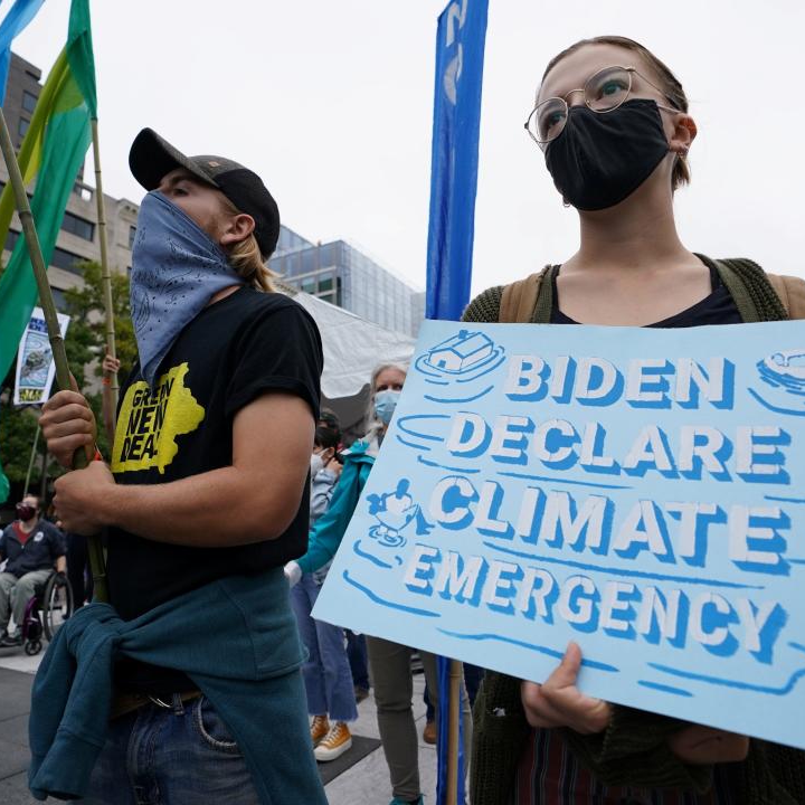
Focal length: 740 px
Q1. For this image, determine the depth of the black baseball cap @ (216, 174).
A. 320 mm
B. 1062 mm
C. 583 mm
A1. B. 1062 mm

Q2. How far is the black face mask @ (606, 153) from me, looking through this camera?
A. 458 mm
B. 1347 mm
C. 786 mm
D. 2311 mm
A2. C. 786 mm

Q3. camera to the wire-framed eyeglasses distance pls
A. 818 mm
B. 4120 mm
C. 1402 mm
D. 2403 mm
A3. A. 818 mm

